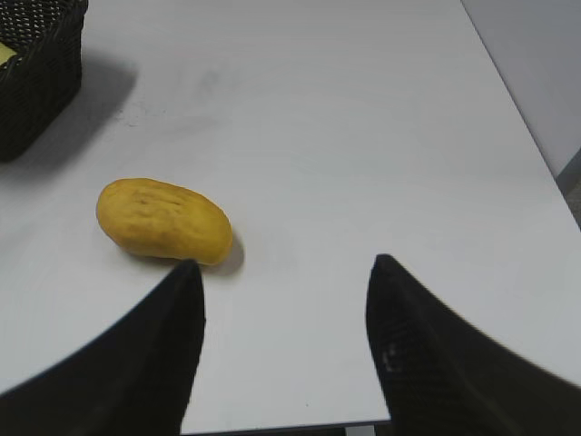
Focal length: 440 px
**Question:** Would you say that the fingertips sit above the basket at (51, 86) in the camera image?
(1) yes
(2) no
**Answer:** (2)

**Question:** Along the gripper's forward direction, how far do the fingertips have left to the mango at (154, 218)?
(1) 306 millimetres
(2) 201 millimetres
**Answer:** (2)

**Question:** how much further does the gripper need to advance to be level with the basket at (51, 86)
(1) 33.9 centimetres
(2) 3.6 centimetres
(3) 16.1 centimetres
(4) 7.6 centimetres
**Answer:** (1)

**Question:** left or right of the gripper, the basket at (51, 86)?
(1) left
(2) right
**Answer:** (1)

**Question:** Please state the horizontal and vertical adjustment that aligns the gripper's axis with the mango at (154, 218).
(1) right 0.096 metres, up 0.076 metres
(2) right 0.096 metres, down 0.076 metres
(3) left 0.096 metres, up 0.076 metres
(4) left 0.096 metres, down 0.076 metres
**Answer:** (4)

